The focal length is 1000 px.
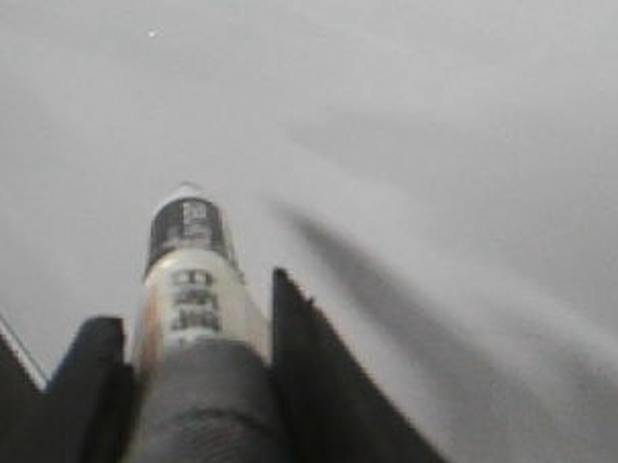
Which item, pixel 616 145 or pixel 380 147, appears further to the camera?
pixel 380 147

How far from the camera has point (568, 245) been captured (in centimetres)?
17.0

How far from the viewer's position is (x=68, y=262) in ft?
1.345

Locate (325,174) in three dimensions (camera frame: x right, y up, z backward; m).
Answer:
(0.004, 0.013, -0.222)

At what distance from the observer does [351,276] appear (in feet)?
0.760

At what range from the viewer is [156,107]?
0.280m

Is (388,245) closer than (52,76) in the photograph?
Yes

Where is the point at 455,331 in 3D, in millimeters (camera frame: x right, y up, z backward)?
(28, -19, -206)

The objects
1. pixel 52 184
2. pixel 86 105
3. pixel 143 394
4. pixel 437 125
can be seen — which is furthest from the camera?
pixel 52 184

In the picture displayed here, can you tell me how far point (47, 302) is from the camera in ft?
1.513

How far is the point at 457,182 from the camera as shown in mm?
187

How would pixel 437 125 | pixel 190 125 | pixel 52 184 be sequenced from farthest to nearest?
pixel 52 184 → pixel 190 125 → pixel 437 125

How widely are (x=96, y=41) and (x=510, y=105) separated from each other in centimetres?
16.4

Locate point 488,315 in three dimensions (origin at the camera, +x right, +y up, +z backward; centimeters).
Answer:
(3.3, -1.5, -19.5)

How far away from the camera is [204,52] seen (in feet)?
0.801

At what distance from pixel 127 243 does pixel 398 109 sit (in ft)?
0.568

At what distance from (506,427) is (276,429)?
0.125 meters

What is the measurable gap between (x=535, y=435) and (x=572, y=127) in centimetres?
6.6

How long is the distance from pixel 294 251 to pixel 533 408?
74 mm

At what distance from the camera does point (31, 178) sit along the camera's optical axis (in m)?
0.407

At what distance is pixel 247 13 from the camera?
0.726 ft

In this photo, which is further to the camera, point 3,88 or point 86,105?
point 3,88

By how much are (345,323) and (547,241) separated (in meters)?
0.078
